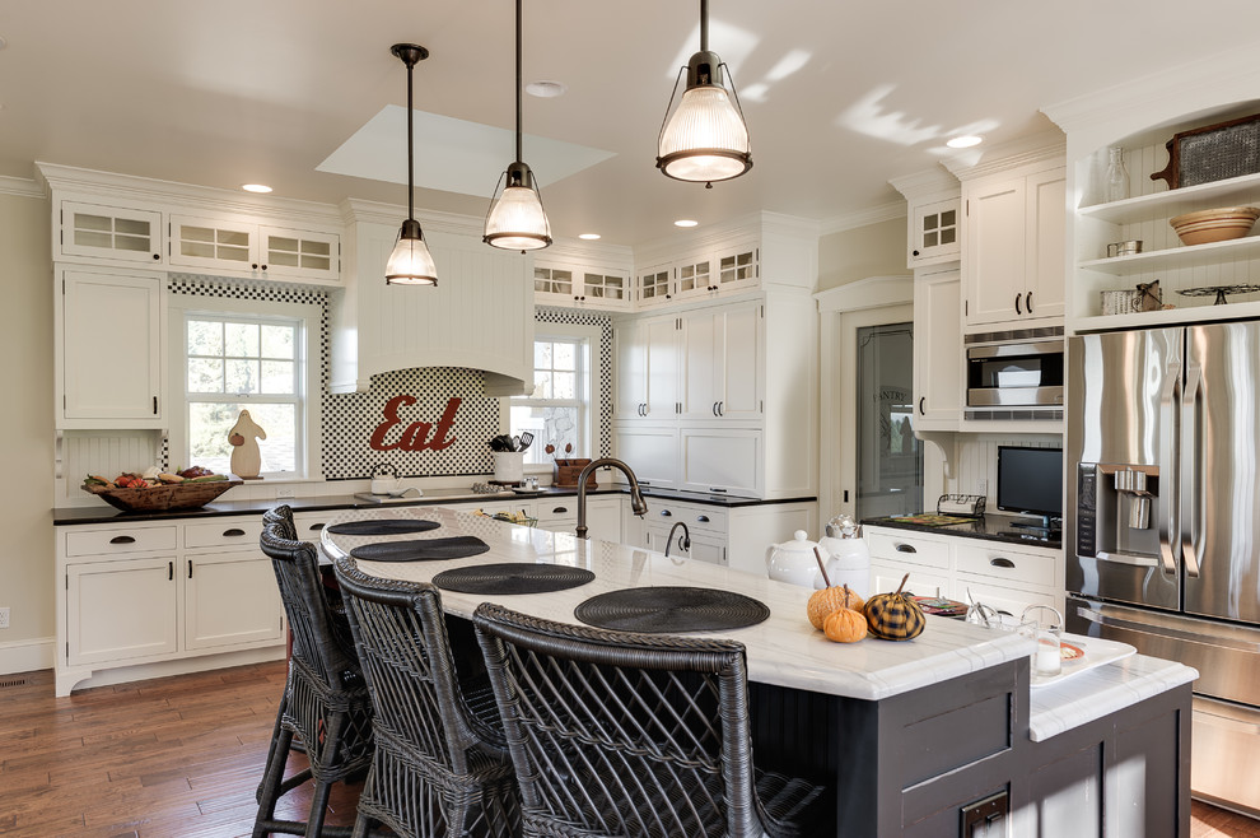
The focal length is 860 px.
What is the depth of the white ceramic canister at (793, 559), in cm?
204.5
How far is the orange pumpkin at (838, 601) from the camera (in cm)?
158.7
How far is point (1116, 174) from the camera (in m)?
3.576
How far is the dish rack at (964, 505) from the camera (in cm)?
434.8
